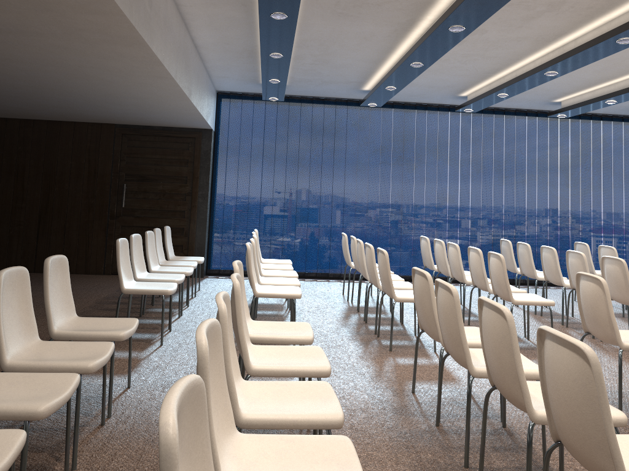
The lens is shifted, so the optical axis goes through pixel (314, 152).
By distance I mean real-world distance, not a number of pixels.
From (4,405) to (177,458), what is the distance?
1.52 meters

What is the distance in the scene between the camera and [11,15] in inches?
141

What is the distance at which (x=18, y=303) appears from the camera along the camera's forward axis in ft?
9.52

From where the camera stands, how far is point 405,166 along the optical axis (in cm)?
947

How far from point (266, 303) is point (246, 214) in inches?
101

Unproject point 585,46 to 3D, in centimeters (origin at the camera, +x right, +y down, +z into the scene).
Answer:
(267, -104, 531)

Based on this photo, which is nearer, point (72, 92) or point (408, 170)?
point (72, 92)

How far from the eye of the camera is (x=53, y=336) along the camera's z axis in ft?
10.5

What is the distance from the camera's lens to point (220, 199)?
30.0ft

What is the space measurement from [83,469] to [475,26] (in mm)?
4249

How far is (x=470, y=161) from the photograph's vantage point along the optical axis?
32.0 ft

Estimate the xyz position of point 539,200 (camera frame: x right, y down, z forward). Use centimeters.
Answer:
(403, 87, 963)

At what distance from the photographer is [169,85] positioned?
5624mm

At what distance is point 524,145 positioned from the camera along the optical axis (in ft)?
31.9

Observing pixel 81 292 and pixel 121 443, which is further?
pixel 81 292

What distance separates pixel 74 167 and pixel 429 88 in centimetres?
583

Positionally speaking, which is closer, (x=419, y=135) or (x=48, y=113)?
(x=48, y=113)

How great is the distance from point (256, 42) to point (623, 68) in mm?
4590

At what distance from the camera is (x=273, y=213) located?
919cm

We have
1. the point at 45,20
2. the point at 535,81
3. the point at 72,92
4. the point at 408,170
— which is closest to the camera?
the point at 45,20

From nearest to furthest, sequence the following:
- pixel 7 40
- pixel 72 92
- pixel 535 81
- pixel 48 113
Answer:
pixel 7 40 → pixel 72 92 → pixel 535 81 → pixel 48 113

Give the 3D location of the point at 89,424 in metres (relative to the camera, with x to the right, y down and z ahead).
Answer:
(-1.27, 1.54, 3.05)

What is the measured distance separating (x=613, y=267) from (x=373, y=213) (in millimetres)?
4457
